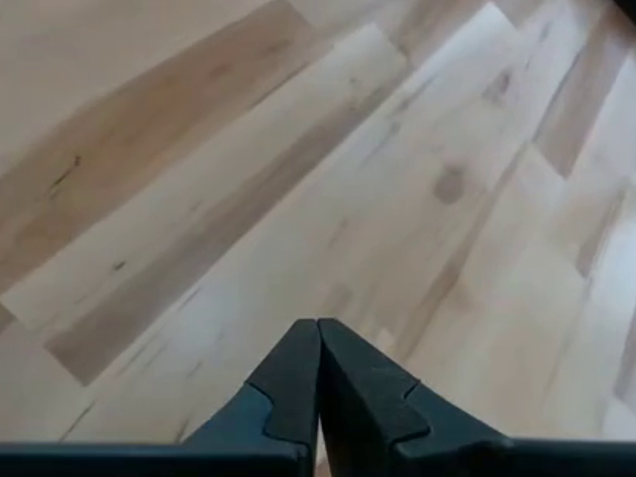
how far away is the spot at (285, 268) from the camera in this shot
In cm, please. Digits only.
23.2
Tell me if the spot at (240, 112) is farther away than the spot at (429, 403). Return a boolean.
true
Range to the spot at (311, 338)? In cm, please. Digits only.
9.2
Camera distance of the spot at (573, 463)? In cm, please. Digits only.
3.6
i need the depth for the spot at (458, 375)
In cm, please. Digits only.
25.9
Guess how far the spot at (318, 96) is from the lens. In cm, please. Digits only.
28.5
